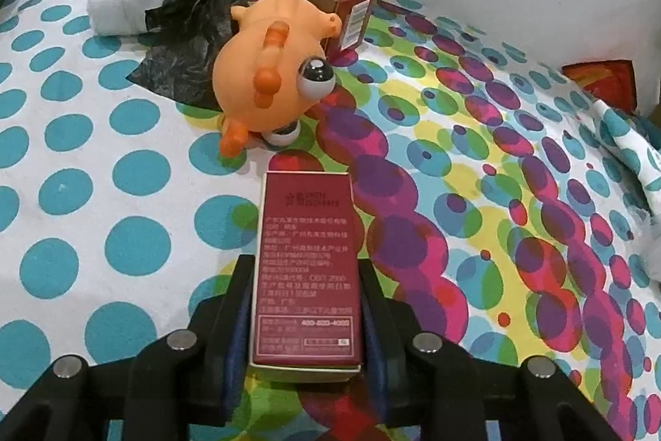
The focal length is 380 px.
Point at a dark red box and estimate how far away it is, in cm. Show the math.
Position in the image: (307, 294)
Endpoints: (255, 276), (357, 276)
Size in the image = 357 - 255 = 102 px
Actual size ≈ 2.8 cm
Depth = focal length · actual size / size in the image = 380 · 2.8 / 102 = 10.4 cm
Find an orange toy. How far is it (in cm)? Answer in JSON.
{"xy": [272, 71], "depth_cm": 12.6}
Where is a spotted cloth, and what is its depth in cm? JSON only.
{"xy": [36, 209], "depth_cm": 12.6}
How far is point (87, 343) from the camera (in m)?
0.101
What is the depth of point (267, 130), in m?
0.156
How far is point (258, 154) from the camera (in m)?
0.166
